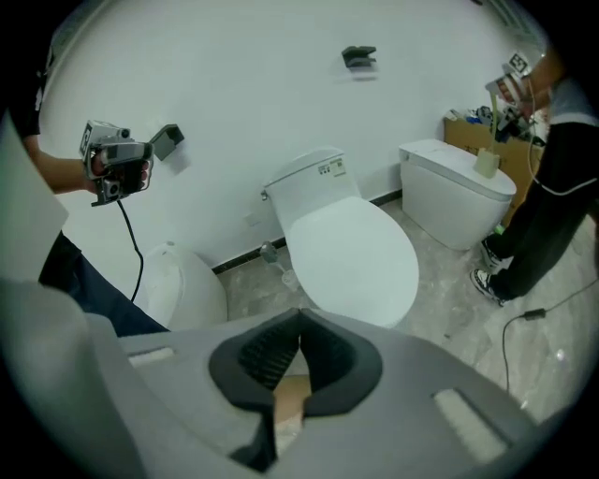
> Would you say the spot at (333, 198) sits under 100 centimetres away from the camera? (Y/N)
Y
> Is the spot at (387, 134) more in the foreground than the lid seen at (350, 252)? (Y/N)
N
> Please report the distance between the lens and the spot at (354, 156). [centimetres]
81.3 centimetres
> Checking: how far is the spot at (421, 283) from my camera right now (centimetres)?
59.4 centimetres
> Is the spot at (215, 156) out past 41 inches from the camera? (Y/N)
N
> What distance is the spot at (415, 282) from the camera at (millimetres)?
271 millimetres
